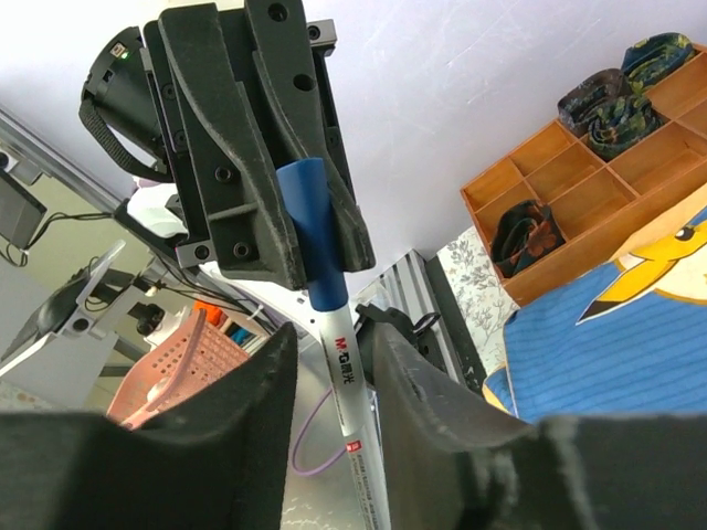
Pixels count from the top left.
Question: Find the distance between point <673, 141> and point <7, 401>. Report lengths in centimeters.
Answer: Just about 236.9 centimeters.

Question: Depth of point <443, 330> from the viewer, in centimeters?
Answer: Looks like 67.0 centimeters.

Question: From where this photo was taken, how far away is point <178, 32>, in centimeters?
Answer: Around 16.8 centimeters.

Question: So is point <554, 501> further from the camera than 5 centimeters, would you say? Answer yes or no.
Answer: no

